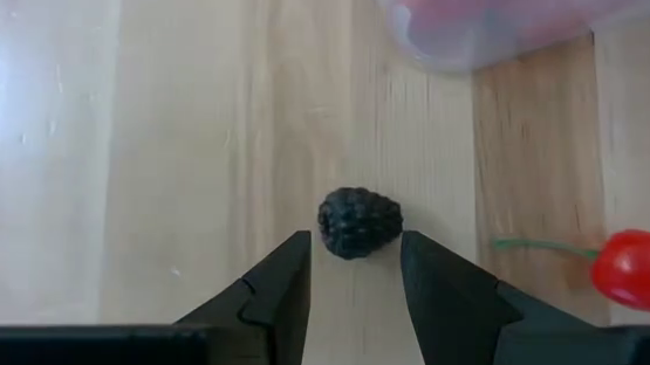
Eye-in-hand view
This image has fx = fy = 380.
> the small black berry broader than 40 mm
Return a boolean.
False
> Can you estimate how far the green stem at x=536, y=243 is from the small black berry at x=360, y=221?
61 mm.
